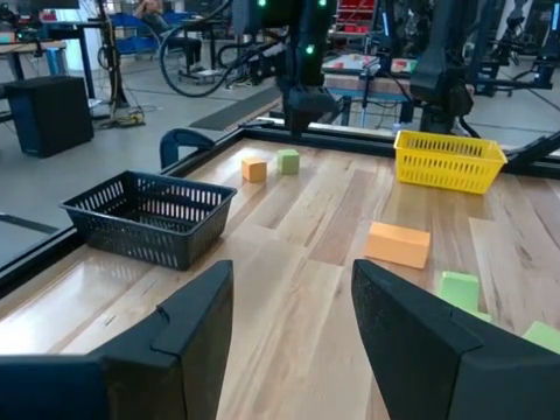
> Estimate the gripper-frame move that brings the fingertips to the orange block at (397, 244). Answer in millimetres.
126 millimetres to the right, 107 millimetres down, 258 millimetres forward.
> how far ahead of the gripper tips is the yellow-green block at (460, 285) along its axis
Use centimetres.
Approximately 18.8 centimetres.
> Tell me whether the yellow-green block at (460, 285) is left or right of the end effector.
Right.
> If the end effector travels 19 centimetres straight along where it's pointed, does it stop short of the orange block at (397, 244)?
Yes.
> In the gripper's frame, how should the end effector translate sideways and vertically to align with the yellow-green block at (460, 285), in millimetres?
158 millimetres to the right, 114 millimetres down.
